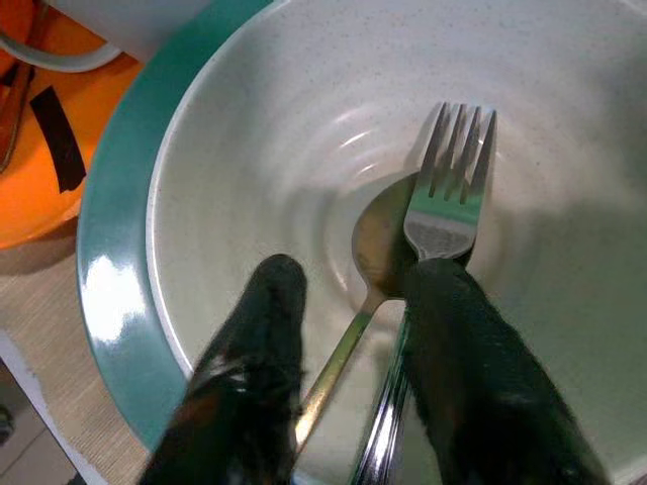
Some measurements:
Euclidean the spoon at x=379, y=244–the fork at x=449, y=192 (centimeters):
3.0
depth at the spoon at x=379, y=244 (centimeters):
14.4
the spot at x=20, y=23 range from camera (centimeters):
22.7
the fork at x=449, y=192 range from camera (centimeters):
14.0
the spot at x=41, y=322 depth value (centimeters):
20.5
